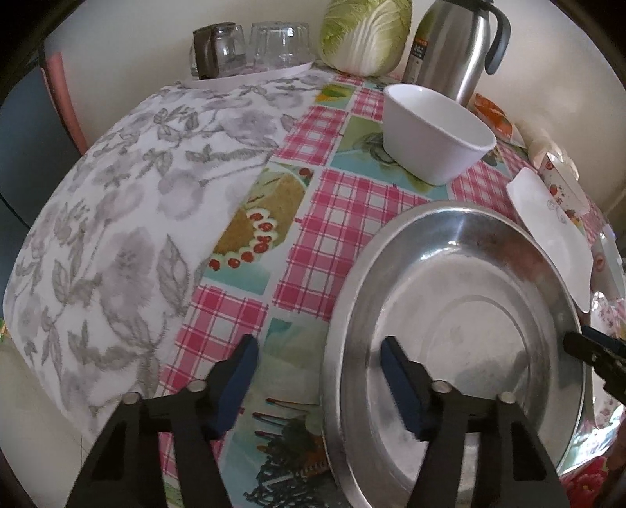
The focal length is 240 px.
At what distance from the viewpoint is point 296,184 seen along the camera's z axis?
0.18m

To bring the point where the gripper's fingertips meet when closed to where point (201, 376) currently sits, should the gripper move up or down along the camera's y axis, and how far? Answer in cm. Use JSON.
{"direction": "down", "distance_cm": 2.1}

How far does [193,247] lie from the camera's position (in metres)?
0.15

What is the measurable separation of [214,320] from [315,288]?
0.06 metres

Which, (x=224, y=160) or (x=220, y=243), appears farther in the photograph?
(x=224, y=160)

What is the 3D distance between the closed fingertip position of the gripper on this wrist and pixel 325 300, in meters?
0.02

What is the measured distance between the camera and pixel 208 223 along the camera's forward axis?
0.514 feet

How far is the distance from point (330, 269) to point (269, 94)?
277mm

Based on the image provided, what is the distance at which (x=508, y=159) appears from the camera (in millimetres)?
259

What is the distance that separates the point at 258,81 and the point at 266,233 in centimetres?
31.2

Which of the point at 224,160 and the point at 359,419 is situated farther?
the point at 224,160

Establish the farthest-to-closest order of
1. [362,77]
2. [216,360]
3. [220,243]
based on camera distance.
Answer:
1. [362,77]
2. [220,243]
3. [216,360]

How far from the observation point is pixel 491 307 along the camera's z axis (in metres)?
0.15

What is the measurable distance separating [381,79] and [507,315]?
0.45m

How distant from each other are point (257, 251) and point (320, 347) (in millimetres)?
71

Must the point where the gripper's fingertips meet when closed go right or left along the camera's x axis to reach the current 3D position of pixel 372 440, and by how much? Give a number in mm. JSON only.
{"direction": "right", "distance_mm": 29}

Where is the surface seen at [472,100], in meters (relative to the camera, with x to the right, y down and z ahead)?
(0.317, -0.355, 0.313)

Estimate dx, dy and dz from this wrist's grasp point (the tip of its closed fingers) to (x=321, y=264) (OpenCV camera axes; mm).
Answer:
(3, -41, 19)

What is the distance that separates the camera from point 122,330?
117 millimetres

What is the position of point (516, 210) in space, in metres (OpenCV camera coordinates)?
(0.182, -0.059, 0.156)

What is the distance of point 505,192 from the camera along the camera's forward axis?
0.22m

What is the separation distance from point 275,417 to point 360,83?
17.69 inches

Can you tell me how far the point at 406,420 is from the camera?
0.07m

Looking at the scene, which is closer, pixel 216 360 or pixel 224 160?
pixel 216 360

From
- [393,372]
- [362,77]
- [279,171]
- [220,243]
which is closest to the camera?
[393,372]

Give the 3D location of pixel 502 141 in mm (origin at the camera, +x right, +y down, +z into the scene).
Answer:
(340, -244, 288)

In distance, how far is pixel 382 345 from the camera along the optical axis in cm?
10.9
